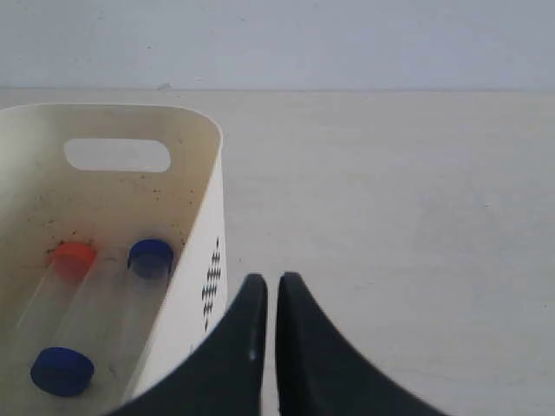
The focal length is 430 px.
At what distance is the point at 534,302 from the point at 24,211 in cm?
39.1

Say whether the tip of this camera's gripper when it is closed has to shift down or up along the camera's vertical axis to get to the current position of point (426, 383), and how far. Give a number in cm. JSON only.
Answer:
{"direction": "down", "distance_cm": 9.2}

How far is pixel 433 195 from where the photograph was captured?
43.5 centimetres

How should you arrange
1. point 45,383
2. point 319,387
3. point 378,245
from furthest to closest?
point 378,245
point 45,383
point 319,387

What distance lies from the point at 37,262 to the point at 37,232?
0.025 meters

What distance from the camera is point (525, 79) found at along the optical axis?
2.006 ft

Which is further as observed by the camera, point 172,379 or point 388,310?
point 388,310

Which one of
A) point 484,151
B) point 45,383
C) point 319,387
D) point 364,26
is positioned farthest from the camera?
point 364,26

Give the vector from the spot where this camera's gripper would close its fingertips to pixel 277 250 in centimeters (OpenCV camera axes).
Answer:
(0.1, 2.1, 25.8)

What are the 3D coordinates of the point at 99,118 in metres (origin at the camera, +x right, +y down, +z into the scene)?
(-0.125, -0.052, 0.303)

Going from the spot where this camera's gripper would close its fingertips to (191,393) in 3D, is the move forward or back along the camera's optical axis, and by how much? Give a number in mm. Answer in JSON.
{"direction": "back", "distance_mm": 57}

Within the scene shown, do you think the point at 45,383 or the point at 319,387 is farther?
the point at 45,383

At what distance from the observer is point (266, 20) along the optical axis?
1.916 ft

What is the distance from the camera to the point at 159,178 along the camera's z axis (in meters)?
0.326

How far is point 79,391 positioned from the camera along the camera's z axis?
26.7 centimetres

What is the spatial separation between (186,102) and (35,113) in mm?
331

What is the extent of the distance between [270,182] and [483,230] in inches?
8.32

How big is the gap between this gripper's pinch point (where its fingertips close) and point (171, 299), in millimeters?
56

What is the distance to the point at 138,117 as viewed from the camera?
0.300 metres

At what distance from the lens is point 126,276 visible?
34.2 centimetres

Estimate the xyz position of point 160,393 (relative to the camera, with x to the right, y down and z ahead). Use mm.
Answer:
(-17, 30, 64)

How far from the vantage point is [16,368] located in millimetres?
280

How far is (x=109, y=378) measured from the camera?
10.78 inches

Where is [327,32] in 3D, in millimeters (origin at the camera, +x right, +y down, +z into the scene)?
(70, -218, 588)

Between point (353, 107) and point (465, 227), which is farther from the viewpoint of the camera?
point (353, 107)

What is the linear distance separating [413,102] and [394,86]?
0.143ft

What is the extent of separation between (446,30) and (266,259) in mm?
414
